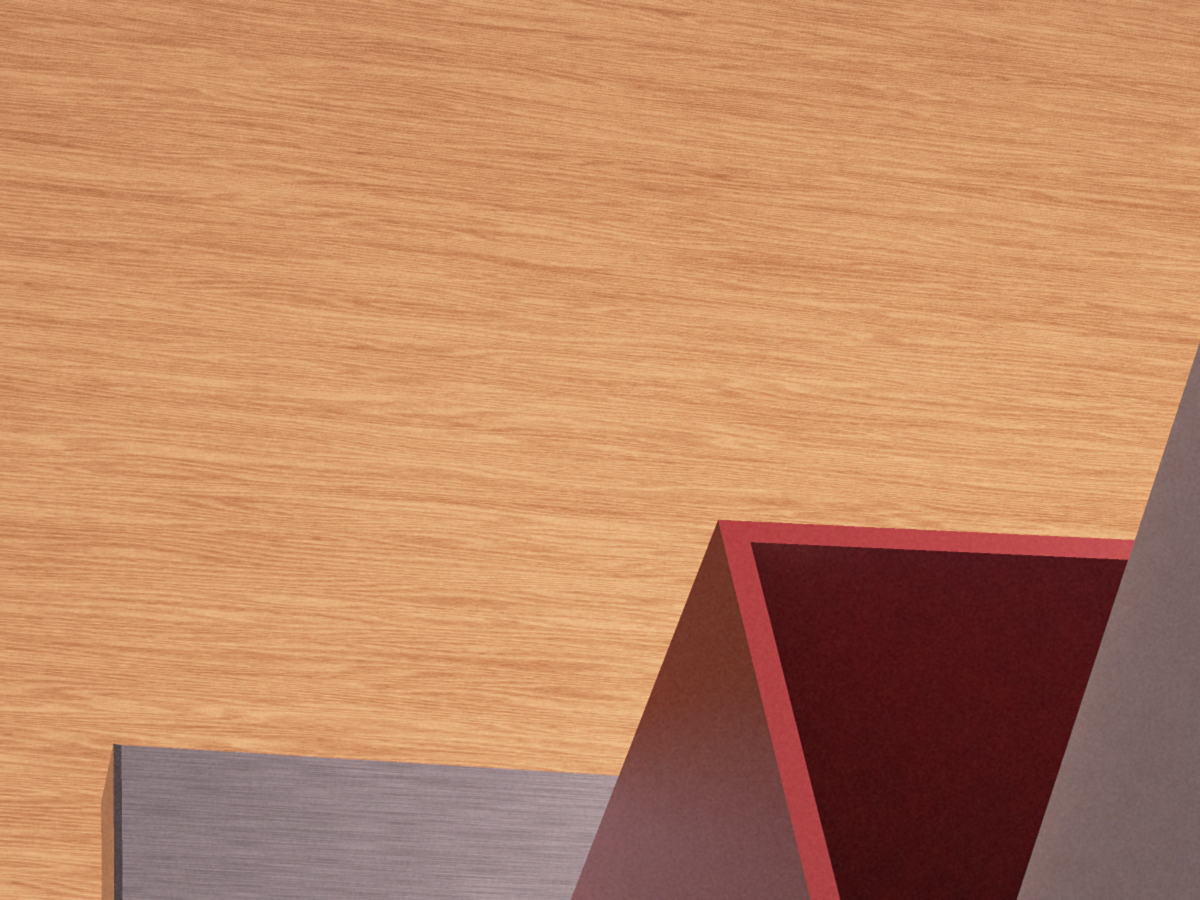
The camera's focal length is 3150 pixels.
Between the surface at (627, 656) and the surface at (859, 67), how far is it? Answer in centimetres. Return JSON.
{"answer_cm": 76}
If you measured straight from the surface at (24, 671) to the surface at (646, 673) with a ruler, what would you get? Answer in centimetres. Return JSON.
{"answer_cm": 43}
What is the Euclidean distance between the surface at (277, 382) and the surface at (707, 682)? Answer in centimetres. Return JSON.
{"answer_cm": 160}
